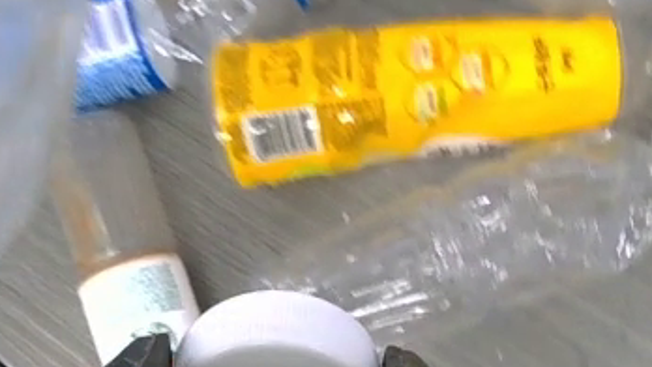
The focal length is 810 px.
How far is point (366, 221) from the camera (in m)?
0.400
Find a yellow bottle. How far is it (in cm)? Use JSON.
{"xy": [338, 98], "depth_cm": 33.6}
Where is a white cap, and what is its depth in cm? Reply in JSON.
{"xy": [278, 362], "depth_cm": 14.1}
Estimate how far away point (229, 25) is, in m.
0.384
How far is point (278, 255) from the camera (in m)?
0.412
